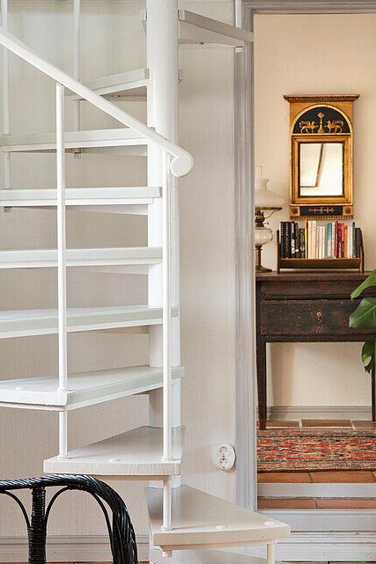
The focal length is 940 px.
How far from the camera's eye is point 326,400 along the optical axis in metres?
6.76

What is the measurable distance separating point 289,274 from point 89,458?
3.42 metres

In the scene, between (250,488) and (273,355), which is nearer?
(250,488)

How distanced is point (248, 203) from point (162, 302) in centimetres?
95

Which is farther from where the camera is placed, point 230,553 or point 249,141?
point 249,141

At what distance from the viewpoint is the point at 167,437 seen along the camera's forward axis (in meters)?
2.84

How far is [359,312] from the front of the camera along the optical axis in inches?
233

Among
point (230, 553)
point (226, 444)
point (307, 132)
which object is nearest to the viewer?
point (230, 553)

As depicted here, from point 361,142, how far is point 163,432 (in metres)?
4.15

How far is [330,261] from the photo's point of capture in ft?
21.5

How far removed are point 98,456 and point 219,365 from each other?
1304 millimetres

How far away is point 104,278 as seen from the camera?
4166mm

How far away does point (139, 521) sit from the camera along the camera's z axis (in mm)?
4189

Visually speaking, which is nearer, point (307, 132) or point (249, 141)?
point (249, 141)

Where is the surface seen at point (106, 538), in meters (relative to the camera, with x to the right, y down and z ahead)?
(-0.37, 1.15, 4.17)

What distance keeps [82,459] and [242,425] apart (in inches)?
54.2

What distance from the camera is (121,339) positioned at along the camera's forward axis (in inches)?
163

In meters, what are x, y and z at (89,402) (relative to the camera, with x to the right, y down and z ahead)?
(-0.30, 0.37, 2.90)

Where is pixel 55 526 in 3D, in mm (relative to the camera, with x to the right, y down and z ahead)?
(-589, 1093, 4166)

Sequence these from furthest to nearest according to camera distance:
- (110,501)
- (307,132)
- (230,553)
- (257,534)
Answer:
(307,132) → (230,553) → (257,534) → (110,501)

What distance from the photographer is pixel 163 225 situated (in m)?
3.01

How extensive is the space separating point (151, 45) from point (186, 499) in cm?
166

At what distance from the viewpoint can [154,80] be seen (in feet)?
11.4
